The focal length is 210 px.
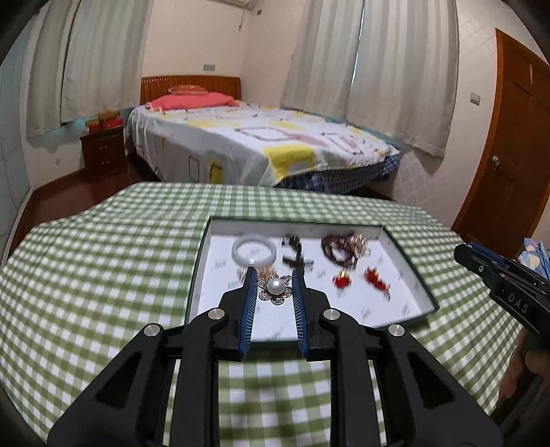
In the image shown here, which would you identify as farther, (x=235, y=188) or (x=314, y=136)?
(x=314, y=136)

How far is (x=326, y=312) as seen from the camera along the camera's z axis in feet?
0.254

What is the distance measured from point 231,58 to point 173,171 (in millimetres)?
2261

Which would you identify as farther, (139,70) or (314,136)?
(139,70)

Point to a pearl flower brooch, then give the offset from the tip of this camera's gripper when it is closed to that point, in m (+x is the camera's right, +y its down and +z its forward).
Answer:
[275,288], offset (0.000, 0.004, -0.011)

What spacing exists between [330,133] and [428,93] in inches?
37.74

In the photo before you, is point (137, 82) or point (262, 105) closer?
point (137, 82)

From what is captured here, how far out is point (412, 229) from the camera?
0.463 meters

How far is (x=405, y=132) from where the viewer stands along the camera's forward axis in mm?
1358

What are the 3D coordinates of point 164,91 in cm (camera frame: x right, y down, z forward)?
(-124.0, -145.8, 179.4)

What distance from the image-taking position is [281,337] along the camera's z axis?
0.704 feet

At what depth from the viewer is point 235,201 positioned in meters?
0.494

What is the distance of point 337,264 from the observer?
0.328m

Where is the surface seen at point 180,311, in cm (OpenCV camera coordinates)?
(-11.5, 10.8, 22.4)

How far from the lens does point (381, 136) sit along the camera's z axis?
1490 mm

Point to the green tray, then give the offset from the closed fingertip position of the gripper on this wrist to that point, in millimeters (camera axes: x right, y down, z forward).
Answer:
[418, 275], offset (229, 51, 145)

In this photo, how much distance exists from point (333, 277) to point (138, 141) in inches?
74.46

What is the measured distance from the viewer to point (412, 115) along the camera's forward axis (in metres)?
1.250

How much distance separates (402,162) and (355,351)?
73.46 inches

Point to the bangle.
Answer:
(254, 250)
